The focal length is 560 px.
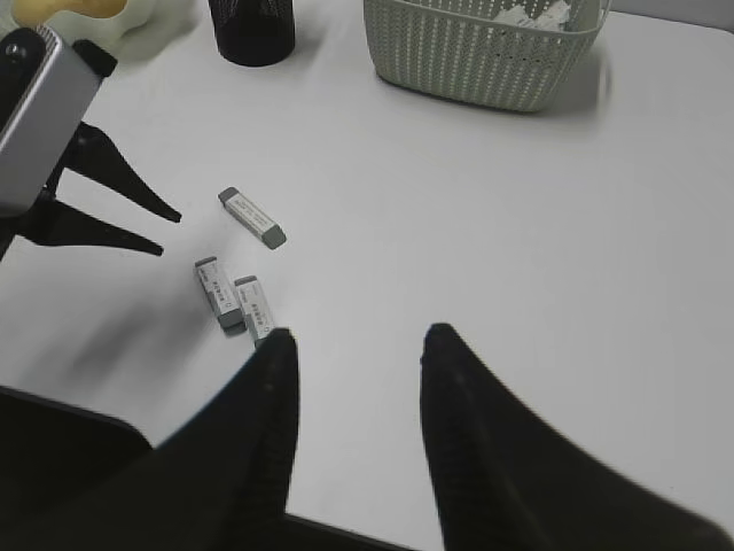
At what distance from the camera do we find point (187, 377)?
35.4 centimetres

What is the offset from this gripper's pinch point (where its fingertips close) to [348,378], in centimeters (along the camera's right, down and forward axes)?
(-1.2, 5.3, 23.5)

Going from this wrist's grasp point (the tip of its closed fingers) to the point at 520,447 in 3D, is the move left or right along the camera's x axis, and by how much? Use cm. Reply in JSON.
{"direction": "right", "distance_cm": 2.1}

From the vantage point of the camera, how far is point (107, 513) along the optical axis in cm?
6.1

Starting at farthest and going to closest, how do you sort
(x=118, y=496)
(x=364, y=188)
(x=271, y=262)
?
(x=364, y=188) → (x=271, y=262) → (x=118, y=496)

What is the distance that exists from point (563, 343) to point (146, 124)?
14.93 inches

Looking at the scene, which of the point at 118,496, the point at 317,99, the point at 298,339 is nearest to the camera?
the point at 118,496

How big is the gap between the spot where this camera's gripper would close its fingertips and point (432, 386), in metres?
0.019

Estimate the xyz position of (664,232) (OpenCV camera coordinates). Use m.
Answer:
(0.226, -0.017, 0.435)

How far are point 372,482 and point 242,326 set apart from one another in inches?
5.13

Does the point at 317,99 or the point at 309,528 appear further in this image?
the point at 317,99

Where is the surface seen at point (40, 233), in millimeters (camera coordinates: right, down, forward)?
(-159, -10, 275)

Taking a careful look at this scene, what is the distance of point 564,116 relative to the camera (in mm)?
511

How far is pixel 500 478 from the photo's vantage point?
0.224 feet

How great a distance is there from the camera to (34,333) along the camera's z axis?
36.8cm

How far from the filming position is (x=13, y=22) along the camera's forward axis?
514 millimetres

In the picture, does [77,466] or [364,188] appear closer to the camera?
[77,466]

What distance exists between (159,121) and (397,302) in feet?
0.880

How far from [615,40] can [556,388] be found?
1.322 feet

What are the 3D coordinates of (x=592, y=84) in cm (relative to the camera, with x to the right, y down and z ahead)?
(21.3, -16.2, 54.1)

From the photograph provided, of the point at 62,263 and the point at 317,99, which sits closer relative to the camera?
the point at 62,263

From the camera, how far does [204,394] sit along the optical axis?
1.141ft

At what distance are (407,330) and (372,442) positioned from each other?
7.9cm

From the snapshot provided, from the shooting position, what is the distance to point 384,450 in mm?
331

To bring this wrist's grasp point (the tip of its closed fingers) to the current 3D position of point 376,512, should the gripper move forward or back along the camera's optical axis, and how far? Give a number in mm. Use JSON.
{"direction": "forward", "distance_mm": 191}

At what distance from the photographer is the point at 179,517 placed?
6.0 centimetres

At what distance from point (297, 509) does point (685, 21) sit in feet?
2.043
